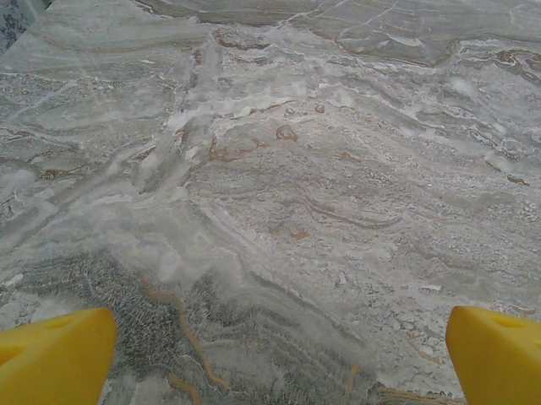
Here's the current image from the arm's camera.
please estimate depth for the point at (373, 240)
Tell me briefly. Estimated at 17 centimeters.
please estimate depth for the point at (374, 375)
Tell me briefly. Estimated at 13 centimeters.
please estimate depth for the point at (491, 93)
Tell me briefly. Estimated at 24 centimeters.
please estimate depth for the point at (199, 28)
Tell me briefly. Estimated at 30 centimeters.
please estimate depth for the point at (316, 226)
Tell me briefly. Estimated at 17 centimeters.
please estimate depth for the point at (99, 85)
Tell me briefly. Estimated at 25 centimeters.
